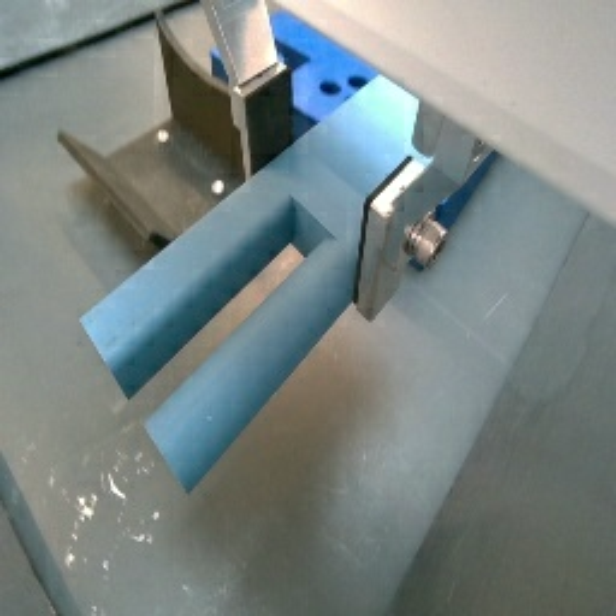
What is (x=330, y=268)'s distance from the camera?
0.423 ft

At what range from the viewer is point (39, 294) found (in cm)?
25.5

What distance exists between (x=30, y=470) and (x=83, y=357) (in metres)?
0.055

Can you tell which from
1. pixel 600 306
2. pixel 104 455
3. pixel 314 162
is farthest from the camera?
pixel 600 306

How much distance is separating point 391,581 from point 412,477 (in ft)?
0.141

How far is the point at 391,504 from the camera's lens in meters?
0.201

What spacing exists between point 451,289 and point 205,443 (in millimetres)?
223

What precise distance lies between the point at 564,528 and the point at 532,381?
8.1 cm

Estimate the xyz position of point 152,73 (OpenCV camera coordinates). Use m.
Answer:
(-0.161, -0.191, 0.404)

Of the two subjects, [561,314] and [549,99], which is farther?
[561,314]

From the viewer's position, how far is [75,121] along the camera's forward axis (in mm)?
354

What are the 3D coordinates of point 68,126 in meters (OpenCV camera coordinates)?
(-0.219, -0.128, 0.350)

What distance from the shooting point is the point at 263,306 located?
0.405 feet

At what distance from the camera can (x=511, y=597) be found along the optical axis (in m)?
0.144

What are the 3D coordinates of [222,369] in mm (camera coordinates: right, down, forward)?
(-23, 14, 111)

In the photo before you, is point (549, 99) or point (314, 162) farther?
point (314, 162)

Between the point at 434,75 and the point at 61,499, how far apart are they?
221 millimetres

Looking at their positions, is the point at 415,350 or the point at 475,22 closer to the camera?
the point at 475,22

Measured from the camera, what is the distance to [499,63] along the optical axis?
0.063 m

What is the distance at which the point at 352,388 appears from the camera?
234mm

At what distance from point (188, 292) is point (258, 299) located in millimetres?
139

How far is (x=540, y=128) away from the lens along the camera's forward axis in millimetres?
61

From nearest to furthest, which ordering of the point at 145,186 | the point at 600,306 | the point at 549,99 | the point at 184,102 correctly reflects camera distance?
the point at 549,99 < the point at 600,306 < the point at 145,186 < the point at 184,102
